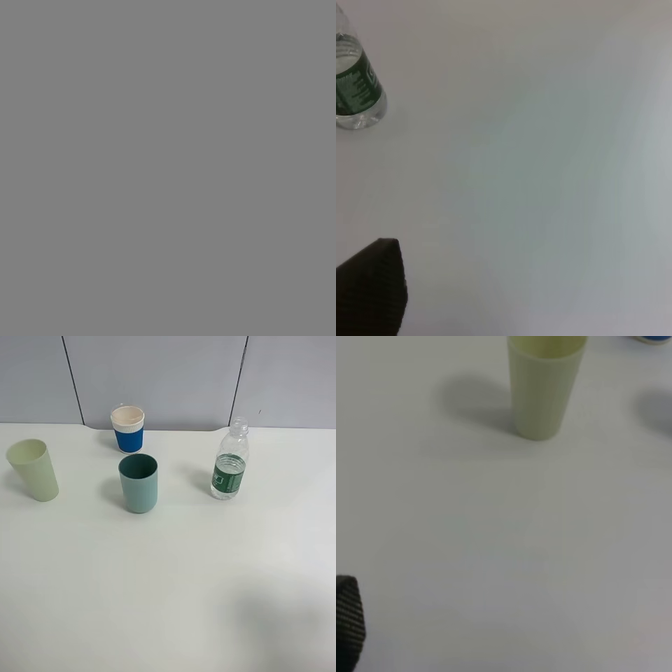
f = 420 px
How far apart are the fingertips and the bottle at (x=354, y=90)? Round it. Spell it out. Fourteen inches
